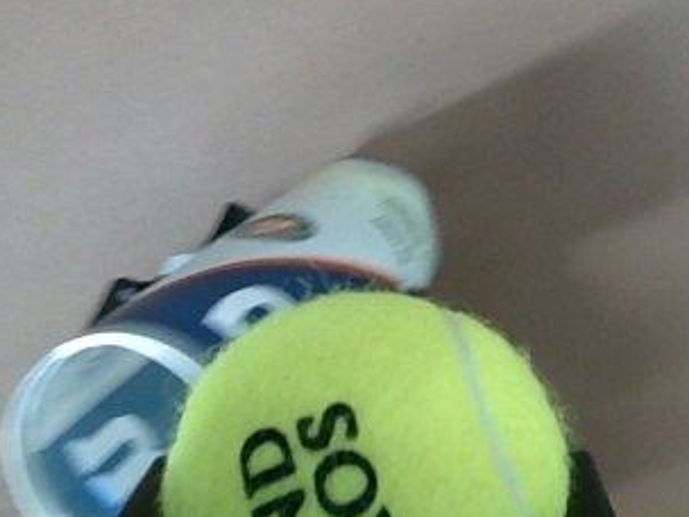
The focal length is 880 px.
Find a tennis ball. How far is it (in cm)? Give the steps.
Position in the image: (368, 470)
Edge pixels: (162, 501), (565, 501)
Span in the image = 565 - 162 = 403 px
Real span ≈ 6.1 cm
Depth = focal length * real span / span in the image = 880 * 6.1 / 403 = 13.3 cm
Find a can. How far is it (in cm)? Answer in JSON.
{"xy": [91, 416], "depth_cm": 24.2}
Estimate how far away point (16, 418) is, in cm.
23.6
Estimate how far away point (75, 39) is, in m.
0.431
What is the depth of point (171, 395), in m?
0.241
